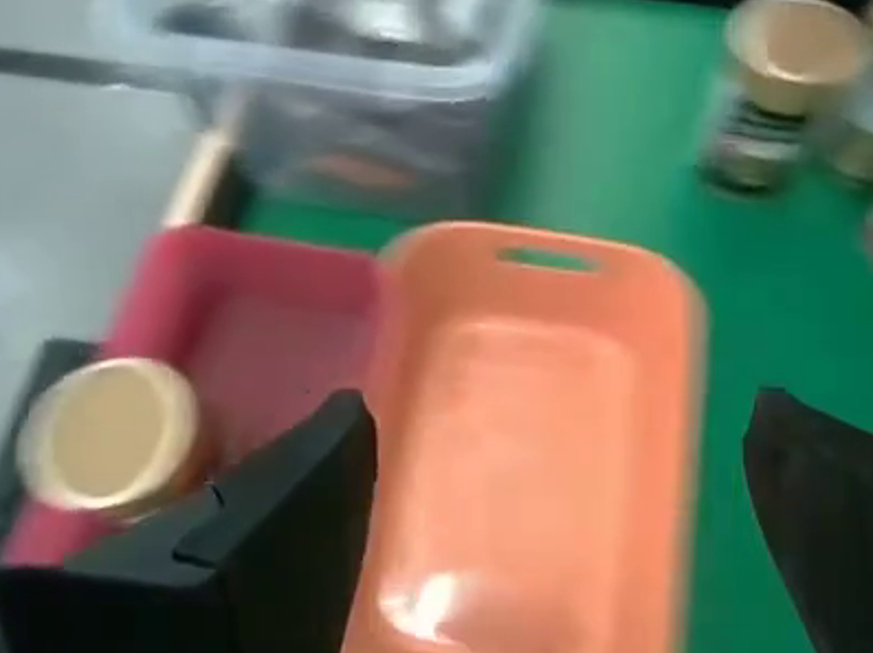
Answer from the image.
Please estimate the fingertips' distance from the orange tray at <531, 429>. [centimeters] Reply in plain English.

About 27.2cm straight-line.

